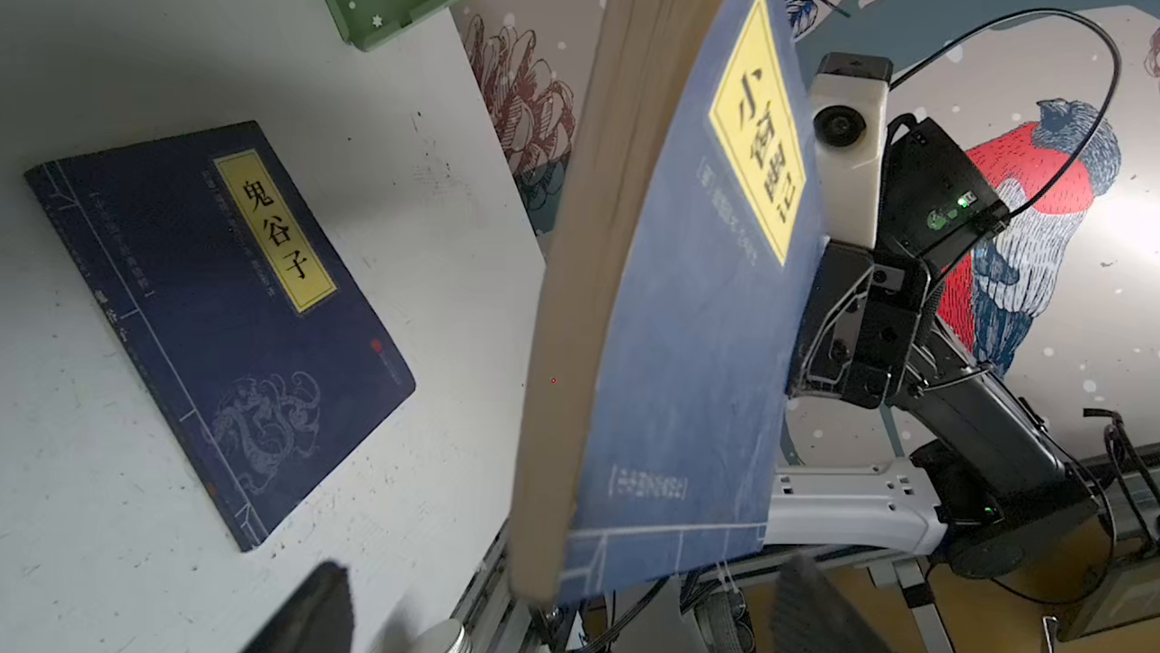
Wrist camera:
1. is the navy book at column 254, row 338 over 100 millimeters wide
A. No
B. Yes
B.
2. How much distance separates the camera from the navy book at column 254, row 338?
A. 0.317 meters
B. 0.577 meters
A.
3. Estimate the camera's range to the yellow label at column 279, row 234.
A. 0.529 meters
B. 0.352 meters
B.
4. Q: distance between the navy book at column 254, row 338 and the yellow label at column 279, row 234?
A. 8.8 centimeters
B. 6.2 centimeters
B.
